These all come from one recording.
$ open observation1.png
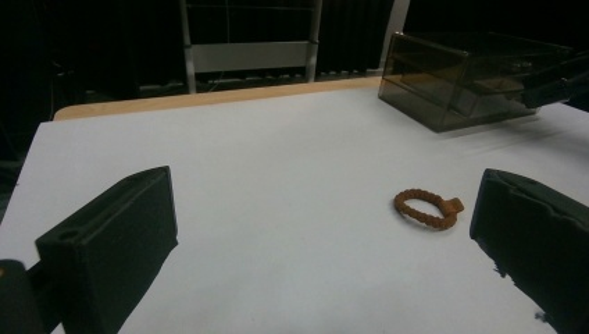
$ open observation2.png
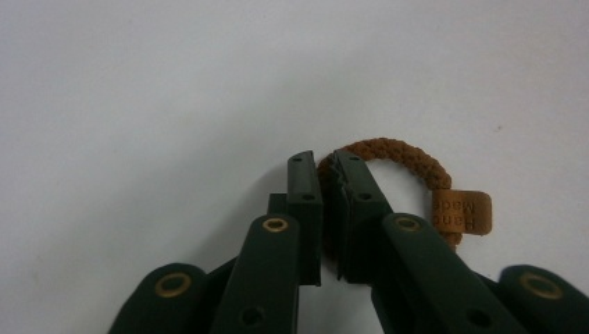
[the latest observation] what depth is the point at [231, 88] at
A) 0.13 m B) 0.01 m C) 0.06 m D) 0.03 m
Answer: A)
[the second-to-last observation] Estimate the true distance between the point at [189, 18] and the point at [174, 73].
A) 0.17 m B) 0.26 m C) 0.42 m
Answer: C)
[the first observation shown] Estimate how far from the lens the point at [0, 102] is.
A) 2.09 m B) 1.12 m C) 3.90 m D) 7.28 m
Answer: B)
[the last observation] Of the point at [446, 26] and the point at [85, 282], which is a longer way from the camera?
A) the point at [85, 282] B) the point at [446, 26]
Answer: B)
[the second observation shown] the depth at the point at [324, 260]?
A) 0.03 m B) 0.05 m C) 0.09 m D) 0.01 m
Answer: C)
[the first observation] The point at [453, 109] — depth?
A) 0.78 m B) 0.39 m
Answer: B)
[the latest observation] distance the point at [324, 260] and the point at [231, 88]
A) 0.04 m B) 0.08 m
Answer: B)
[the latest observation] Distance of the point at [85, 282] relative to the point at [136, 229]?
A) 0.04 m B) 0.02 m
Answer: B)
